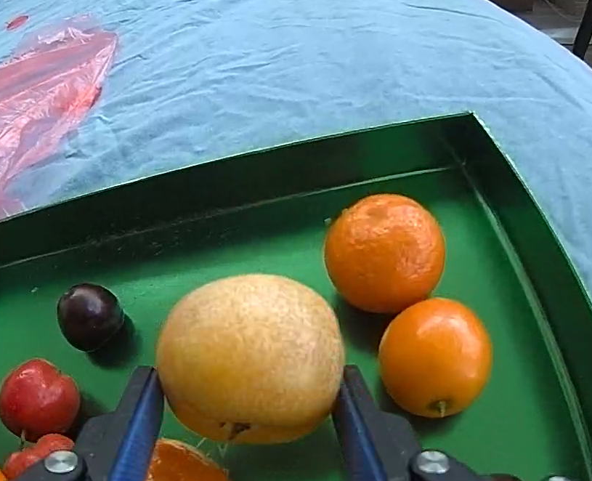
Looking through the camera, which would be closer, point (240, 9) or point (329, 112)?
point (329, 112)

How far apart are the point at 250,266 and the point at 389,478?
0.436 feet

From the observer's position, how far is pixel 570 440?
127 millimetres

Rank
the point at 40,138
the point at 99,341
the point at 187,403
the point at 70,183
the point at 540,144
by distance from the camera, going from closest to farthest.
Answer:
the point at 187,403, the point at 99,341, the point at 540,144, the point at 70,183, the point at 40,138

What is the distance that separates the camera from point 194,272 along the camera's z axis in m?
0.197

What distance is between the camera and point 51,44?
1.328 feet

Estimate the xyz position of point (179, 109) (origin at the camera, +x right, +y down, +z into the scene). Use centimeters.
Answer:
(-7.4, -8.6, 27.6)

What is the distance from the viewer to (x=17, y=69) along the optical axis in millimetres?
378

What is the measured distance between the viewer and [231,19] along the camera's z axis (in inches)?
14.56

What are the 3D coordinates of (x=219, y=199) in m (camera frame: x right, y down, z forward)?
(-0.037, -0.020, 0.213)

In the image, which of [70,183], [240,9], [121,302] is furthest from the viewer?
[240,9]

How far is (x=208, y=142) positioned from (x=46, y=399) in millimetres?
167

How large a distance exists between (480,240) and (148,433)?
15.5 centimetres

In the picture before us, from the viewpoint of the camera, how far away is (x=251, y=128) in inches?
9.91

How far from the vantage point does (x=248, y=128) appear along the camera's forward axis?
9.93 inches

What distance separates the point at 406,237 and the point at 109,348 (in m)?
0.130

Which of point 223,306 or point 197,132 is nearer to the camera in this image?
point 223,306

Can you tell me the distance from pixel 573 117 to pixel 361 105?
0.131 metres

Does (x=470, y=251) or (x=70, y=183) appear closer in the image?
(x=470, y=251)

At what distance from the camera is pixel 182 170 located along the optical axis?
19.8 cm

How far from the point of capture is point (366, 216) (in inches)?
6.21

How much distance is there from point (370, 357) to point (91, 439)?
0.108 m

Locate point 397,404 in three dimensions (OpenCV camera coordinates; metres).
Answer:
(0.035, 0.053, 0.138)
